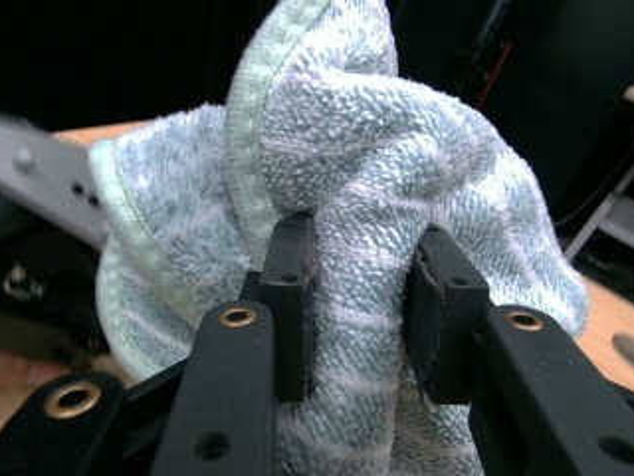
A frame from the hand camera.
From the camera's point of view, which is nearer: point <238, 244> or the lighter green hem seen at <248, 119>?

lighter green hem seen at <248, 119>

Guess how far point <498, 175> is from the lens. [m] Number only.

0.118

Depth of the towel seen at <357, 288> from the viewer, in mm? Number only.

91

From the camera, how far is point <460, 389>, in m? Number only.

0.080

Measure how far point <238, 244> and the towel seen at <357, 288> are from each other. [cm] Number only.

4.6

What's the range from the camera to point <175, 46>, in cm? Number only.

118.7

